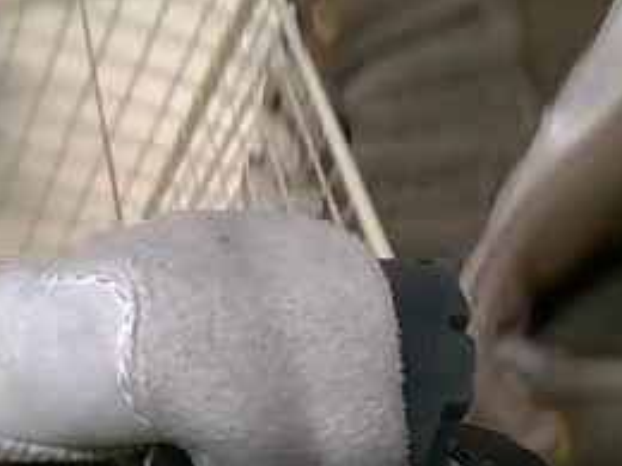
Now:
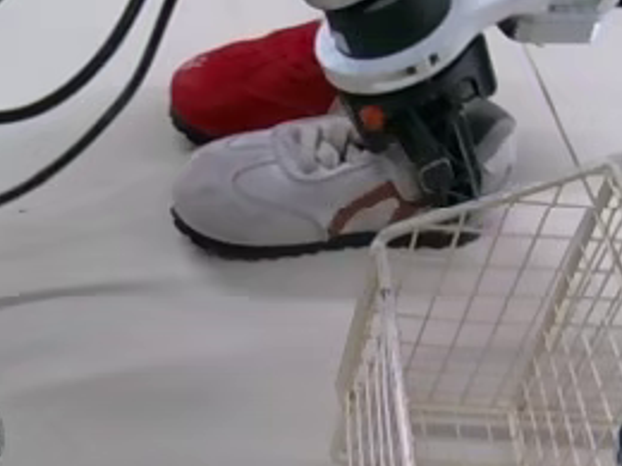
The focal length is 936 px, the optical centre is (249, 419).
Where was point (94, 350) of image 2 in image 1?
out of view
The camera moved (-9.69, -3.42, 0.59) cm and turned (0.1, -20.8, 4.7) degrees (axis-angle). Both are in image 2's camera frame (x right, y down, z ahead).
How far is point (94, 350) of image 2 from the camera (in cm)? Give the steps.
Match in image 1: out of view, so can't triangulate
Depth ~ 36.7 cm
